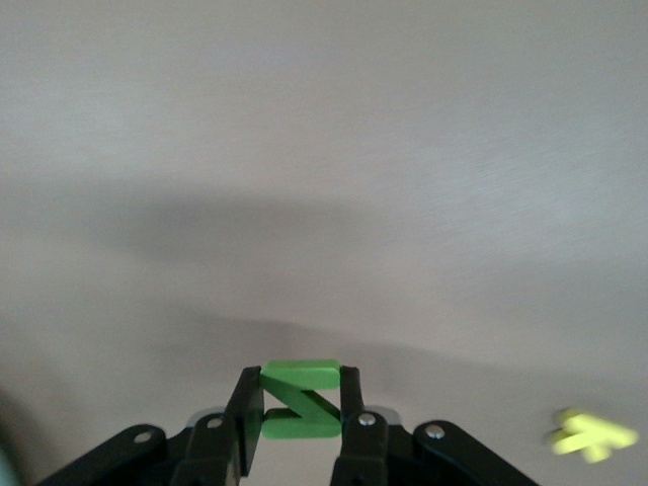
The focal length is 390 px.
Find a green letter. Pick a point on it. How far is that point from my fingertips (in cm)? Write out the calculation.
Where the fingertips would meet: at (300, 387), depth ≈ 16.4 cm
Green letter: at (301, 400), depth ≈ 15.7 cm
Forward = object depth - fingertip depth = 15.7 - 16.4 = -0.7 cm
Right of the fingertips ≈ 0.1 cm
Down from the fingertips ≈ 0.3 cm
Total distance = sqrt(forward^2 + right^2 + down^2) = sqrt((-0.7)^2 + 0.1^2 + 0.3^2) = 0.8 cm
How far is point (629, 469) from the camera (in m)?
0.211
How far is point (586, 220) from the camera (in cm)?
19.9
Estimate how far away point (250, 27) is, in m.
0.197
